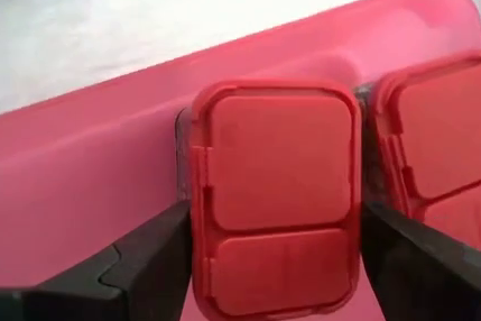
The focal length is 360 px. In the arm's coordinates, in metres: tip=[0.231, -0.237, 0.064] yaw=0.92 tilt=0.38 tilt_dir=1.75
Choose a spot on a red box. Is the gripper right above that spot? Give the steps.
Red box: pixel (275, 214)
Where the gripper would land: (281, 218)
Gap right in the image ≈ -0.005 m
Gap up in the image ≈ 0.003 m
Image right, in the arm's axes = (cos(yaw), sin(yaw)) = (cos(0.92), sin(0.92)) = (0.606, 0.796)
Image up, in the arm's axes = (-sin(yaw), cos(yaw)) = (-0.796, 0.606)
Move = gap right × image right + gap up × image up = -0.005 × (0.606, 0.796) + 0.003 × (-0.796, 0.606) = (-0.005, -0.002) m
Goal = tip + move = (0.231, -0.237) + (-0.005, -0.002) = (0.226, -0.239) m
Distance to move = √((-0.005)² + (-0.002)²) = 0.005 m
Lined up (within 0.02 m)? 0.005 < 0.02, so yes
